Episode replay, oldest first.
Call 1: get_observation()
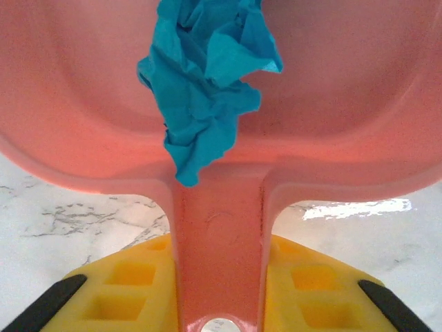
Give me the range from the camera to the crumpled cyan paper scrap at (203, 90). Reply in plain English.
Roughly 6.5 centimetres from the viewpoint.
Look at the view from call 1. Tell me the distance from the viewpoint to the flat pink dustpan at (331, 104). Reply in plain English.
Roughly 9.0 centimetres from the viewpoint.
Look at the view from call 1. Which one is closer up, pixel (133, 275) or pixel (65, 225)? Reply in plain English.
Pixel (133, 275) is in front.
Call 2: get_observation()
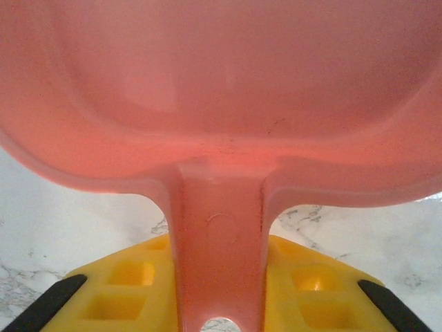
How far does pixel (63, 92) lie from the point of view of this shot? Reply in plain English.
Approximately 9.3 centimetres.
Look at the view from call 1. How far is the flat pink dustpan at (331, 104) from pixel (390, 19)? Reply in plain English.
That's roughly 2.9 centimetres.
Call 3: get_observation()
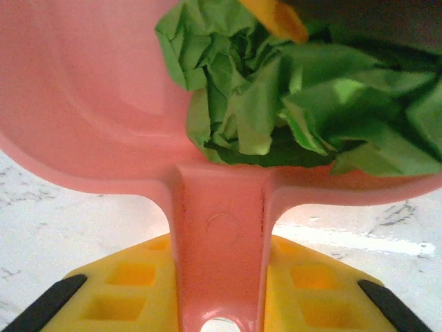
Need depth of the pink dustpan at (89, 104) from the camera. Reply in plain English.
Around 9.8 centimetres.
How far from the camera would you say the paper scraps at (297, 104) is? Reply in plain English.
Looks like 5.5 centimetres.
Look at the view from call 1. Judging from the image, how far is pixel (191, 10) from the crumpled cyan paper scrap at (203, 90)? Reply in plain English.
Close to 1.9 centimetres.
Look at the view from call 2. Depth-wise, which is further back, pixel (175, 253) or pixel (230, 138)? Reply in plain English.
I'd go with pixel (230, 138).
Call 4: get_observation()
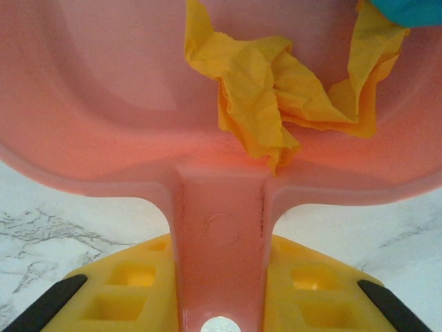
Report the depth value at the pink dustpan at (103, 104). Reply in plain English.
Estimated at 9.4 centimetres.
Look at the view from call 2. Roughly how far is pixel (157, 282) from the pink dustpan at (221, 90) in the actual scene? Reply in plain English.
Approximately 6.1 centimetres.
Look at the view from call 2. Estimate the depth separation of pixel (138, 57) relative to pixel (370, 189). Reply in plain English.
Pixel (138, 57) sits 2.8 centimetres further back.
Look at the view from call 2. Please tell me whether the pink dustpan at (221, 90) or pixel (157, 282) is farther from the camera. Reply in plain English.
The pink dustpan at (221, 90) is the more distant one.
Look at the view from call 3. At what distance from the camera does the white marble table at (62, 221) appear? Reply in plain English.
13.2 centimetres or so.
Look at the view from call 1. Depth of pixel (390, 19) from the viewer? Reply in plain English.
8.2 centimetres or so.
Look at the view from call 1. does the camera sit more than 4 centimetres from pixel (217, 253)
Yes.
